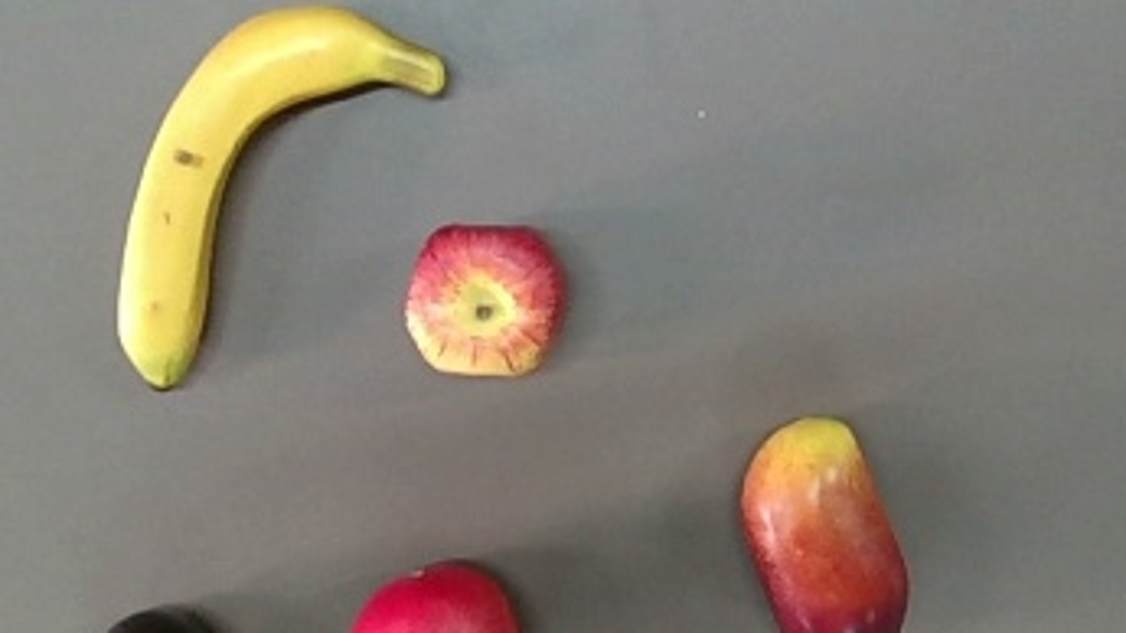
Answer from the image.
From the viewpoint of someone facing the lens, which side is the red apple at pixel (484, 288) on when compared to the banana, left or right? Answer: left
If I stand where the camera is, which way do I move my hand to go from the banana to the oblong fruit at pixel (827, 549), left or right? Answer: right
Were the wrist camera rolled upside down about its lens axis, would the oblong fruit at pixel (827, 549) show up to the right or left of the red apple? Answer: left
